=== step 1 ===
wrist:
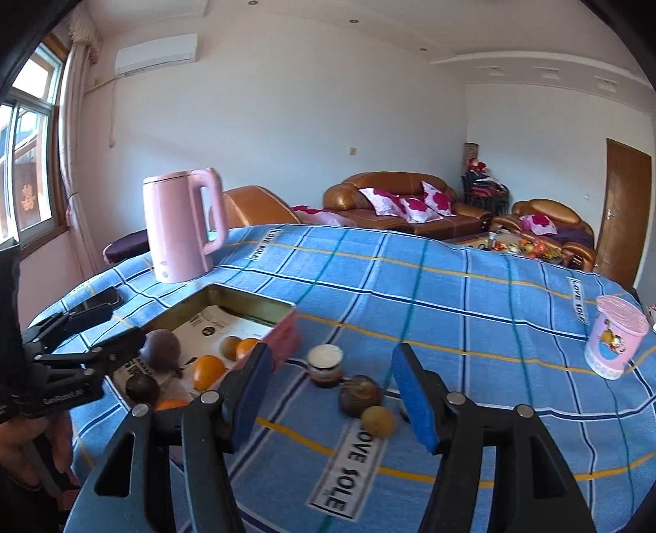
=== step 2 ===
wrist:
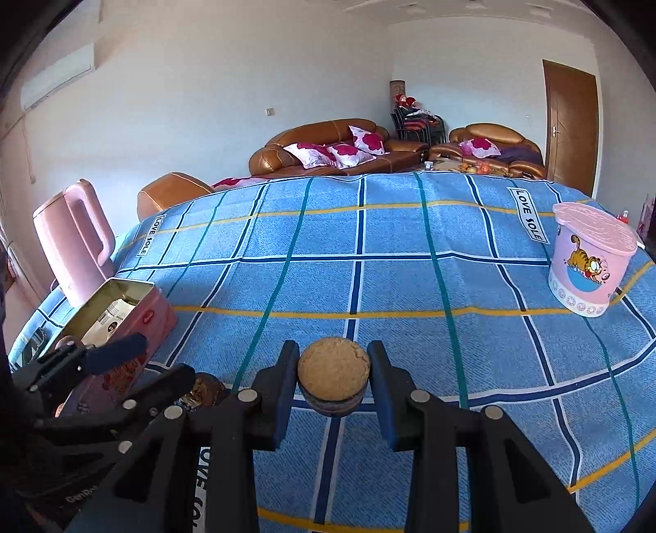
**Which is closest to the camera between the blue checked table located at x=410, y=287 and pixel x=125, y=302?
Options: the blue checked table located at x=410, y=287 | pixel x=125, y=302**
the blue checked table located at x=410, y=287

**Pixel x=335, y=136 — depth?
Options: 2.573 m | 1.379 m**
2.573 m

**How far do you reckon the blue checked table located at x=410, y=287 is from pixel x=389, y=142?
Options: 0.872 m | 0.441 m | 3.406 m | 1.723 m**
3.406 m

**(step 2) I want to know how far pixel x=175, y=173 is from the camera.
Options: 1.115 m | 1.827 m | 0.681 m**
1.115 m

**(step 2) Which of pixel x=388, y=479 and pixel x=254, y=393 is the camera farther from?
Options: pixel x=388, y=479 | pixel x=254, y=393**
pixel x=388, y=479

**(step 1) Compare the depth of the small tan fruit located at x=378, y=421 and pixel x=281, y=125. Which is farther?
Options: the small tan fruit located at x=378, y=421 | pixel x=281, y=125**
pixel x=281, y=125

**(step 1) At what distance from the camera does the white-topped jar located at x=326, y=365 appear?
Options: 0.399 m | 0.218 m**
0.218 m

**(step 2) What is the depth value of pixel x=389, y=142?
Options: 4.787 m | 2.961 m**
2.961 m

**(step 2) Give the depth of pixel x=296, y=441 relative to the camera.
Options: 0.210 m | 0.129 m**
0.129 m

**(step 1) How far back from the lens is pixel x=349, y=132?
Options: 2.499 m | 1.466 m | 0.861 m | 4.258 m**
2.499 m

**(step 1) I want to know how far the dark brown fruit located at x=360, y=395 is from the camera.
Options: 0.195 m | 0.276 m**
0.195 m

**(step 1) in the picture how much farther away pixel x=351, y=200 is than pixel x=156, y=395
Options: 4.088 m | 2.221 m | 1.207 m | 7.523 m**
2.221 m

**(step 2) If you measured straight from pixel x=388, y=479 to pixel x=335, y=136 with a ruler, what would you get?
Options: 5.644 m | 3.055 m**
3.055 m

